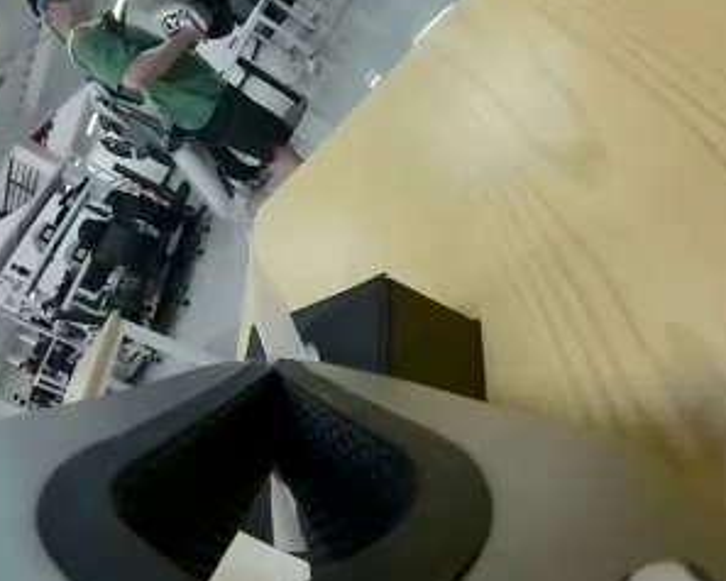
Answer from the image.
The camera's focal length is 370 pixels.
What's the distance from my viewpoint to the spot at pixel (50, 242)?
293.8 centimetres.
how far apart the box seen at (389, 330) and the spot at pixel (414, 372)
2.5 centimetres.
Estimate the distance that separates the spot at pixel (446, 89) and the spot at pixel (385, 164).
8.1 centimetres.
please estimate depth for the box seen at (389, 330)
15.1 centimetres.
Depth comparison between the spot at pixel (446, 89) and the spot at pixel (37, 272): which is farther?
The spot at pixel (37, 272).
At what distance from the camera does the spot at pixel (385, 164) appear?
30.5 centimetres.
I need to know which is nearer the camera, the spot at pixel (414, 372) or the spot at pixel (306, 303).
The spot at pixel (414, 372).
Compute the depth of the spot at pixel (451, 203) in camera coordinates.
24.0 centimetres.
